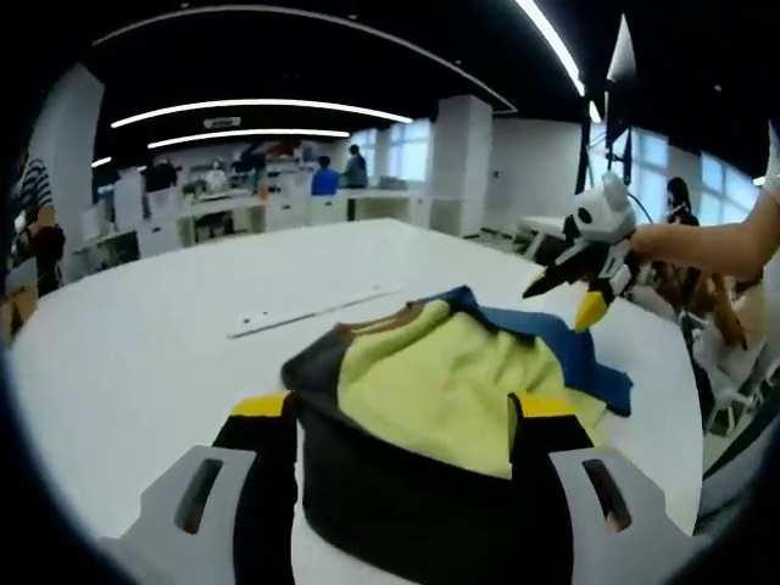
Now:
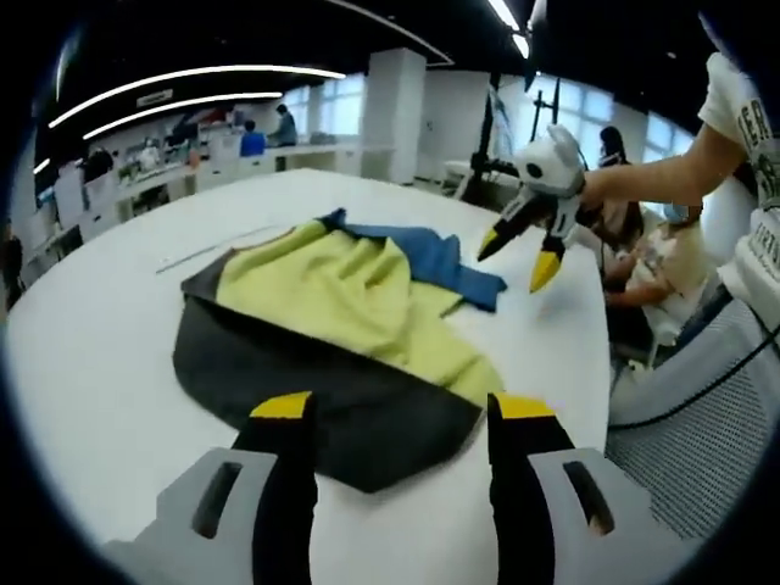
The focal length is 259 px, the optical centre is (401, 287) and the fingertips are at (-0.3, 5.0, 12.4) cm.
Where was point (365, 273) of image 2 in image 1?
[516, 378]
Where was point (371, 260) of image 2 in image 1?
[516, 360]
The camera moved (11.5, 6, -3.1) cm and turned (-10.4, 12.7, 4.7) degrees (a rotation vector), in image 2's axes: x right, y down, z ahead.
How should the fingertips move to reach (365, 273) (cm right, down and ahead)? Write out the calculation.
Match in image 1: (516, 378)
Lens distortion: too large to triangulate
Estimated depth ~ 31.2 cm
Right of the camera = (x - centre x) * depth / focal length = (365 - 401) * 31.2 / 259 = -4.3 cm
Down from the camera = (y - centre y) * depth / focal length = (273 - 287) * 31.2 / 259 = -1.7 cm
Offset = (right, down, depth) - fingertips = (-4.3, -1.7, 31.2) - (-0.3, 5.0, 12.4) = (-4.0, -6.7, 18.8) cm
If I closed now, would that point be between the fingertips? no
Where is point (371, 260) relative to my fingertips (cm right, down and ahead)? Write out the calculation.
Match in image 1: (516, 360)
Lens distortion: too large to triangulate
Estimated depth ~ 33.6 cm
Right of the camera = (x - centre x) * depth / focal length = (371 - 401) * 33.6 / 259 = -3.9 cm
Down from the camera = (y - centre y) * depth / focal length = (260 - 287) * 33.6 / 259 = -3.5 cm
Offset = (right, down, depth) - fingertips = (-3.9, -3.5, 33.6) - (-0.3, 5.0, 12.4) = (-3.6, -8.5, 21.2) cm
If I closed now, would that point be between the fingertips? no
